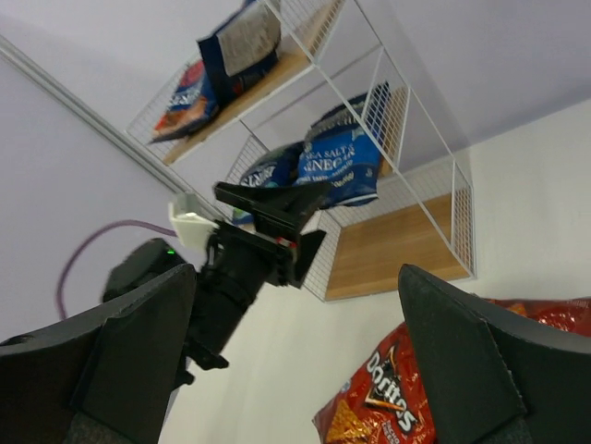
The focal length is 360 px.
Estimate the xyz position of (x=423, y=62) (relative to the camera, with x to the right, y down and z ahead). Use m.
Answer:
(0.225, -0.296, 0.650)

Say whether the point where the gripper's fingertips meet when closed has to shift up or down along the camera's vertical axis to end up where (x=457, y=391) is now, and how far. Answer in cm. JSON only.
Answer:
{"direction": "down", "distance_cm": 2.5}

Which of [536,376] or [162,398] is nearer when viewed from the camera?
[536,376]

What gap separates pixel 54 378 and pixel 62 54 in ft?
3.302

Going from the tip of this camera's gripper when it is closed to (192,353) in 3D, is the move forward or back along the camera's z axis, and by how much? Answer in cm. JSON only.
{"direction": "forward", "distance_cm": 18.2}

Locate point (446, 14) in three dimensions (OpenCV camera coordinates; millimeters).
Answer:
(241, -345, 584)

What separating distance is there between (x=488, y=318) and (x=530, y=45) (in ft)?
2.238

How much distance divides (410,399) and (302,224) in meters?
0.275

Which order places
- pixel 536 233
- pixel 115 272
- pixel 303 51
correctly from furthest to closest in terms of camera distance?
pixel 536 233 → pixel 303 51 → pixel 115 272

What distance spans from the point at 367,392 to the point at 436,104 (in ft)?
1.774

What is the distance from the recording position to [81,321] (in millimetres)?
88

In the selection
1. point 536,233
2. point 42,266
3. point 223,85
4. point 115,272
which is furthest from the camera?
point 42,266

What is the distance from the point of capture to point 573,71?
1.976 ft

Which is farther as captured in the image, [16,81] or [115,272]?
[16,81]

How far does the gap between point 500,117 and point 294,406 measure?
66.3cm

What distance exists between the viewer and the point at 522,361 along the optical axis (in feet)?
0.224

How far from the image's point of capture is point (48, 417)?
0.213ft

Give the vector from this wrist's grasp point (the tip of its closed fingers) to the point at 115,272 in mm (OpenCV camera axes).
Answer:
(-152, 20, 153)

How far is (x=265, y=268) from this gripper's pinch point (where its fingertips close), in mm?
225

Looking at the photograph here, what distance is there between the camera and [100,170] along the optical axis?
0.939m

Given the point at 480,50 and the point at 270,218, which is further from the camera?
the point at 480,50

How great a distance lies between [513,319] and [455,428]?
0.036 metres

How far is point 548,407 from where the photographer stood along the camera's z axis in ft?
0.203

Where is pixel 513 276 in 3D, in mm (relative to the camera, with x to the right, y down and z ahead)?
(308, 72, 515)

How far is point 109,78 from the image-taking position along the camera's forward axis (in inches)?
33.33

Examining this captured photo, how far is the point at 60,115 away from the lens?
90.1 cm

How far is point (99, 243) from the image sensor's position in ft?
2.916
